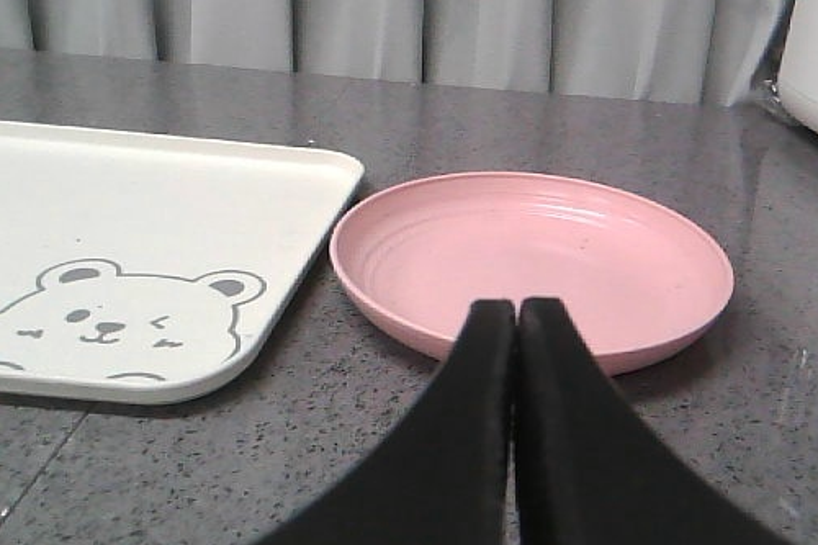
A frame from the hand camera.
From which side should air be blown at the cream-white tray at (154, 254) to move it away from the photo's middle, left or right? Answer: Right
Turning the camera which way, left or right, would succeed in moving the cream-white tray at (154, 254) toward the centre of the frame? Answer: Left
